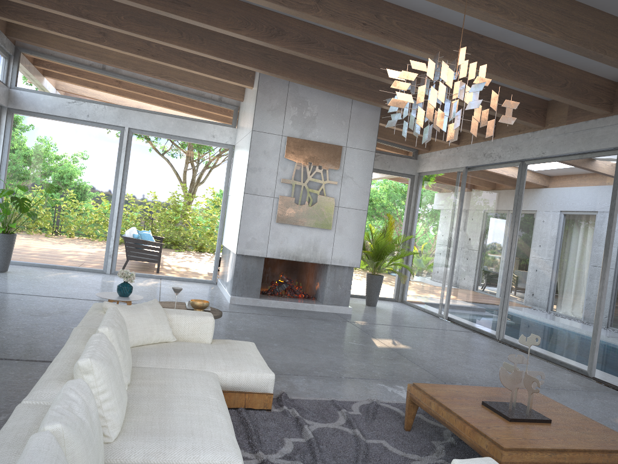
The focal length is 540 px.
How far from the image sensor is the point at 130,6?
23.3 ft

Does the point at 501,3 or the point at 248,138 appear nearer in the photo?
the point at 501,3

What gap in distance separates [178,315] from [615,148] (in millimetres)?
5358

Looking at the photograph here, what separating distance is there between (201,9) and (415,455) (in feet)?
17.2

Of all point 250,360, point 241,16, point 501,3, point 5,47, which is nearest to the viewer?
point 250,360

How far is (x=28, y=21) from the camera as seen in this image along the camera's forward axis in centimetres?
775

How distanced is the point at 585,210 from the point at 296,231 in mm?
4065

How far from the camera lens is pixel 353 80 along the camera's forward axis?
7943 millimetres

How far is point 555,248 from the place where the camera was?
7.21m

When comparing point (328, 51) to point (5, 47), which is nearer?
point (328, 51)

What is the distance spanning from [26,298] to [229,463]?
17.5ft

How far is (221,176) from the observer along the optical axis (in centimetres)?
1023

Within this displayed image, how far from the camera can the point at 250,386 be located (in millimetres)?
3757

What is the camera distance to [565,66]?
6137mm

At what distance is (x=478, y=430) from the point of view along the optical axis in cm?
300

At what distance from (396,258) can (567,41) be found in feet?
18.7

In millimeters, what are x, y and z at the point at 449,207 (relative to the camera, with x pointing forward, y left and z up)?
(9849, -2593, 450)

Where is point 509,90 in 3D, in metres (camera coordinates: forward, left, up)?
(7.29, -2.73, 1.92)

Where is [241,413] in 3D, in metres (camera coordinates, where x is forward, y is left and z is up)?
(3.65, 0.46, -1.24)

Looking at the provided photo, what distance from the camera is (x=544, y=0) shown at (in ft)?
15.3

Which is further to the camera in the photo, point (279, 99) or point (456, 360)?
point (279, 99)

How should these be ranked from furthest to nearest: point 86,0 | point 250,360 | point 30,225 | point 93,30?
point 30,225 > point 93,30 > point 86,0 > point 250,360

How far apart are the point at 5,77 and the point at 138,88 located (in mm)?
2161
